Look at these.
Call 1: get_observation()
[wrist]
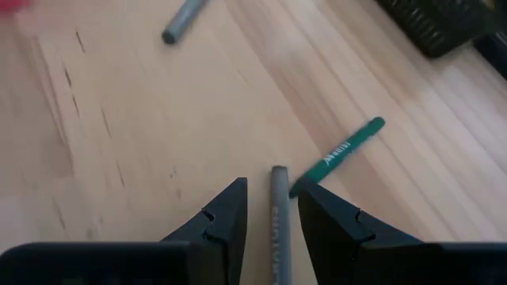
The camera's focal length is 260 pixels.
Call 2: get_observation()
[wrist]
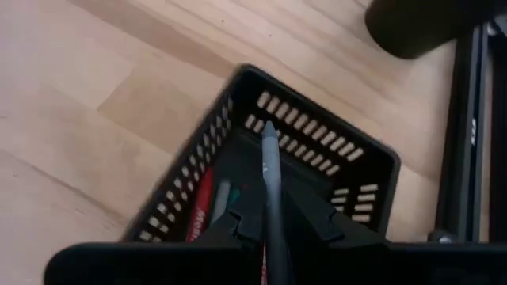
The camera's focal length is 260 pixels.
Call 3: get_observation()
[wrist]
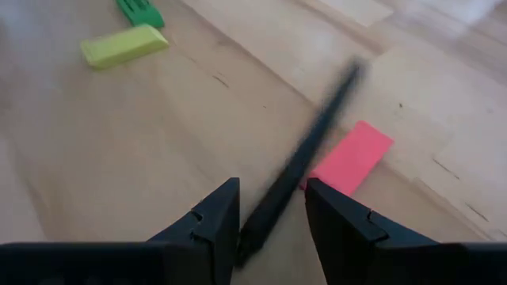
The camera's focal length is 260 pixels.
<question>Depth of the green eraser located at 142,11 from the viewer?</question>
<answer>182 millimeters.</answer>
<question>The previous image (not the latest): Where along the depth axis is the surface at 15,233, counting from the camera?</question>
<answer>137 millimeters.</answer>
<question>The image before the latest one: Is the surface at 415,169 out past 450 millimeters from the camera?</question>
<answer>No.</answer>
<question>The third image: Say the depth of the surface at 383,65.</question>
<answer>171 millimeters.</answer>
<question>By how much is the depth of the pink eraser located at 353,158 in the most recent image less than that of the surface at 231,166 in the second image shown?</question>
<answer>60 millimeters.</answer>
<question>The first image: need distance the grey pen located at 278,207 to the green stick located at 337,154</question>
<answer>48 millimeters.</answer>
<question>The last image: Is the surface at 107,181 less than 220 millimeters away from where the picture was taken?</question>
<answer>Yes.</answer>
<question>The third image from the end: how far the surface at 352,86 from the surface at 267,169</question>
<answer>99 millimeters.</answer>
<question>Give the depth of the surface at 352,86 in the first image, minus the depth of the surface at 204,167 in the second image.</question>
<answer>28 millimeters.</answer>
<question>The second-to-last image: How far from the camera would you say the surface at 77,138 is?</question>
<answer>162 millimeters.</answer>
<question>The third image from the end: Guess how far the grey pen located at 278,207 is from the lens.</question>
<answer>116 millimeters.</answer>
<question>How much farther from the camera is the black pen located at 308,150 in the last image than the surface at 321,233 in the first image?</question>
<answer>46 millimeters.</answer>
